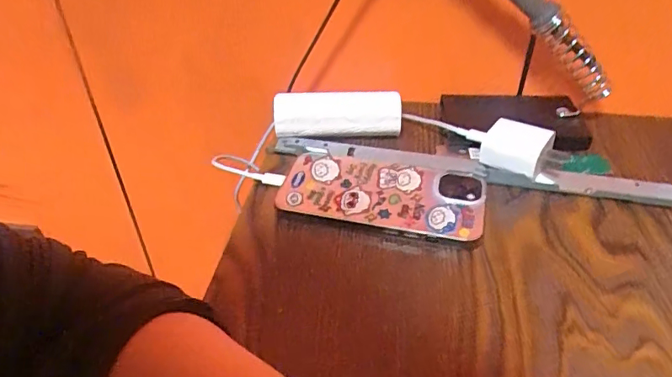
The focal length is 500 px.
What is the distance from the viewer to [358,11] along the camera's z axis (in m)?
0.402

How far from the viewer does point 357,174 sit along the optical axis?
36.8 centimetres

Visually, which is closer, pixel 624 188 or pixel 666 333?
pixel 666 333

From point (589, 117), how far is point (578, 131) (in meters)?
0.053

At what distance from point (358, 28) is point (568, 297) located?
25.9cm

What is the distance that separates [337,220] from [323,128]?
94 millimetres

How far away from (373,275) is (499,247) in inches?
3.26

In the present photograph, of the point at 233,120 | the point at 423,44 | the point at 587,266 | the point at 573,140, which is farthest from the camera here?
the point at 233,120

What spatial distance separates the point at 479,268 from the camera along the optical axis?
312 mm

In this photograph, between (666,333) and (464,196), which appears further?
(464,196)

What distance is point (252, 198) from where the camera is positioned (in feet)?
1.196

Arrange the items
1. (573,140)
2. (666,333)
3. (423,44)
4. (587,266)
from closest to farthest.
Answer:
1. (666,333)
2. (587,266)
3. (573,140)
4. (423,44)

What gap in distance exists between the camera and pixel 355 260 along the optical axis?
33.5 cm

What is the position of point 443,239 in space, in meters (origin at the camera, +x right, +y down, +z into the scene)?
(0.069, 0.033, 0.324)

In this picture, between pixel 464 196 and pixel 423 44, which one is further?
pixel 423 44

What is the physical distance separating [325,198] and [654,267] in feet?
0.693

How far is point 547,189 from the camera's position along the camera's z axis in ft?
1.191

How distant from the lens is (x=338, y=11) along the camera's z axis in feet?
1.241

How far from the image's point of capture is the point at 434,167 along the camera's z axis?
1.237ft

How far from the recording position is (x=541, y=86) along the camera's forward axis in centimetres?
43.7

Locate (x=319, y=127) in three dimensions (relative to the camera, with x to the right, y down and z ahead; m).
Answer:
(-0.013, -0.049, 0.401)

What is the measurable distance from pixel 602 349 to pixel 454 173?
0.152 m

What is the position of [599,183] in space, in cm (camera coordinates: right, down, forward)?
(18.9, -0.4, 36.1)
